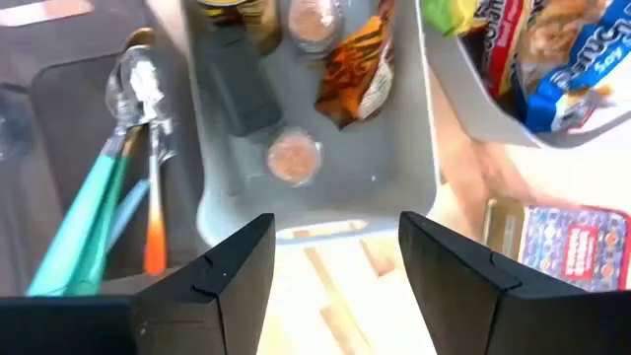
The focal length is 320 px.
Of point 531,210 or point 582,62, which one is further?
point 531,210

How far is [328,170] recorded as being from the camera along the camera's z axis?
26.1 cm

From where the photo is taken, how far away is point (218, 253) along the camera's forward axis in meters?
0.07

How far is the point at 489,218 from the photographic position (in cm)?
26.5

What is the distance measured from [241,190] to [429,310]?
0.19m

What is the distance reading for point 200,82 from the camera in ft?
0.67

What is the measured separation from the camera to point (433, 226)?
0.09 metres

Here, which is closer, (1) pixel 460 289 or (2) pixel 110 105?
(1) pixel 460 289

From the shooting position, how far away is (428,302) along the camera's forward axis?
87 millimetres

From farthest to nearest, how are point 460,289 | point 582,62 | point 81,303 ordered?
1. point 582,62
2. point 460,289
3. point 81,303

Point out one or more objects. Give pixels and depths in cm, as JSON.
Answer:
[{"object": "small round-lidded jar", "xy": [295, 157], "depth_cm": 20.5}, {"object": "orange taco packet", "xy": [356, 71], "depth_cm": 19.7}]

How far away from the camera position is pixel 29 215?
25.9cm

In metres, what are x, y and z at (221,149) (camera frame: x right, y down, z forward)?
(-0.067, -0.019, 0.232)

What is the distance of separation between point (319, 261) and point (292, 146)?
0.369 feet

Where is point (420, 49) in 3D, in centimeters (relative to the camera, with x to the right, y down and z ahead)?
(6.5, -7.6, 19.5)

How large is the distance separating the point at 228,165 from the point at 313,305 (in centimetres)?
13.6

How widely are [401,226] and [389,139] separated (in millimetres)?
162

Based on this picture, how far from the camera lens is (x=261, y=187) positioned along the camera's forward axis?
26.1cm
